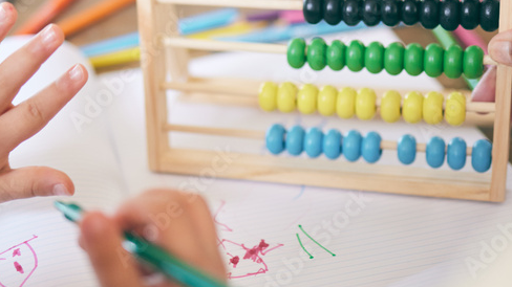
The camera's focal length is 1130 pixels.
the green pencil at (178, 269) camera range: 50.6 centimetres
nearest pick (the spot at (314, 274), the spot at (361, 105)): the spot at (314, 274)
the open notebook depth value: 64.5 centimetres
